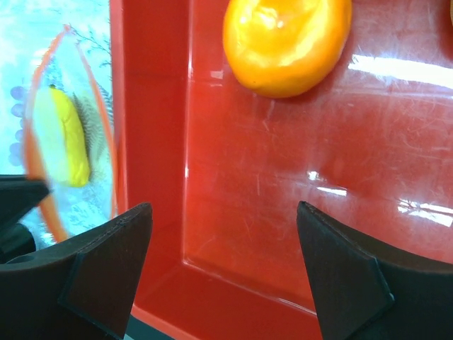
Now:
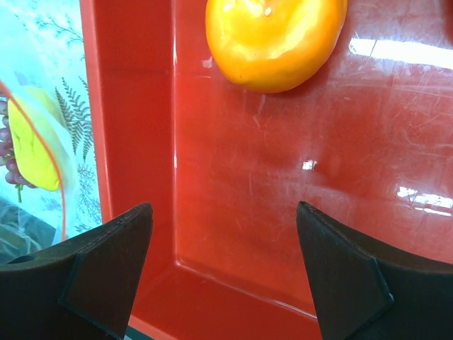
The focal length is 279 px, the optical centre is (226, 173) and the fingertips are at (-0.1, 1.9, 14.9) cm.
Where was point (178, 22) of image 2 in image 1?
[194, 33]
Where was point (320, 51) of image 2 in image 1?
[327, 60]
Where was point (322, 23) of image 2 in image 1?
[328, 36]
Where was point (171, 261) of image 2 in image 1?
[179, 259]
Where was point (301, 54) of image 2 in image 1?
[309, 63]
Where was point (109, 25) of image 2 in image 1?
[134, 34]
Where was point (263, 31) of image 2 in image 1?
[276, 41]
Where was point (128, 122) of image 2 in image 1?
[146, 125]
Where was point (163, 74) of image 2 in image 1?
[179, 81]
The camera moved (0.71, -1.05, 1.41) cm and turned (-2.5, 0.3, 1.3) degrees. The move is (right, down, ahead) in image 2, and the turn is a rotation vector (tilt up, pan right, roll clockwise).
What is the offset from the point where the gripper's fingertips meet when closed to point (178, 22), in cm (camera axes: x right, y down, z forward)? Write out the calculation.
Match in image 1: (194, 33)
Lens distortion: small, but the shift is too small to rely on once the turn is undone
Estimated depth ≈ 22.8 cm
Right of the camera ≈ -4.0 cm
Down from the camera ≈ -12.5 cm
Offset = (right, down, depth) - fingertips = (-4.0, -12.5, 22.8) - (-0.1, 1.9, 14.9) = (-3.9, -14.4, 7.9) cm
Would the fingertips close on that exact spot? no
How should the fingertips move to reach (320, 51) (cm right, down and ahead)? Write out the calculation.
Match in image 1: (327, 60)
Lens distortion: small
Corrected for the turn = (327, 60) rotated by (2.5, -0.3, -1.3) degrees = (324, 43)
Disparity in y = 43 - 51 = -8 px, too small to triangulate
Estimated depth ≈ 14.4 cm
Right of the camera = (x - centre x) × depth / focal length = (320 - 226) × 14.4 / 279 = 4.9 cm
Down from the camera = (y - centre y) × depth / focal length = (51 - 173) × 14.4 / 279 = -6.3 cm
Offset = (right, down, depth) - fingertips = (4.9, -6.3, 14.4) - (-0.1, 1.9, 14.9) = (5.0, -8.2, -0.5) cm
Would the fingertips close on that exact spot? no
